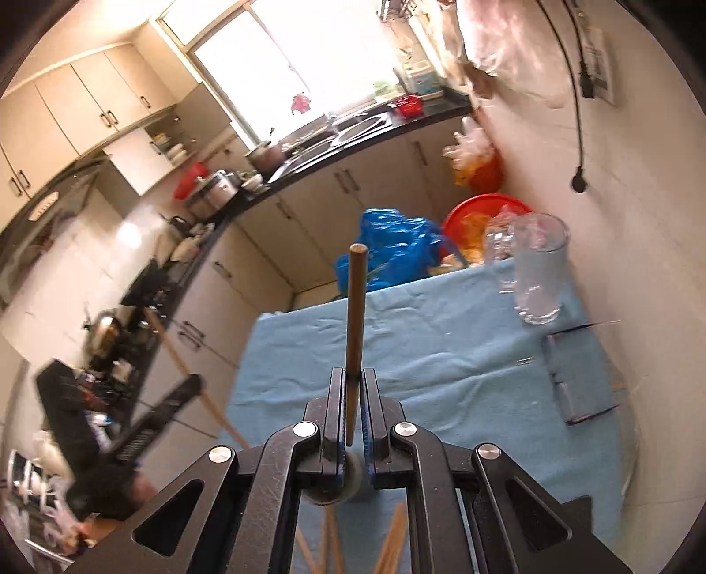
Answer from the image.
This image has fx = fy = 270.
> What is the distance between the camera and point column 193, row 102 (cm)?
126.3 cm
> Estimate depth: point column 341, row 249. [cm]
160.7 cm
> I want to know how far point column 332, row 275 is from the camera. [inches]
70.2 in
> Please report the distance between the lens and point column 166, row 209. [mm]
1551 mm
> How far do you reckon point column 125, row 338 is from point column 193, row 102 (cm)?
161.1 cm
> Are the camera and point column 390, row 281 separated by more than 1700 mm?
no
